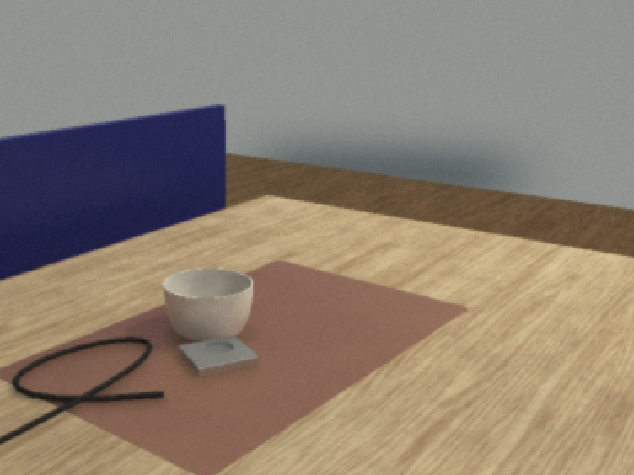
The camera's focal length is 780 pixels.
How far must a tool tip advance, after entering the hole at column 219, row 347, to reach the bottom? about 0.4 cm
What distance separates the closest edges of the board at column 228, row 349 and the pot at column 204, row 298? about 1.1 cm
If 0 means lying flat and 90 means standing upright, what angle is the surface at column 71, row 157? about 90 deg
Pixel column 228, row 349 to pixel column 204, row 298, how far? about 6.1 cm
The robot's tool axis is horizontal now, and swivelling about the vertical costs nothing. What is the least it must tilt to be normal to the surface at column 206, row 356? about 84 deg
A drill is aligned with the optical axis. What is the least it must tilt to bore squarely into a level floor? about 74 deg
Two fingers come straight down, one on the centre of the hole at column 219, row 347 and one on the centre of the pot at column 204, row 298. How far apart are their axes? about 8.2 cm
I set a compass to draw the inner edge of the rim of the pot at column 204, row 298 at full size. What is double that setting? about 10.1 cm
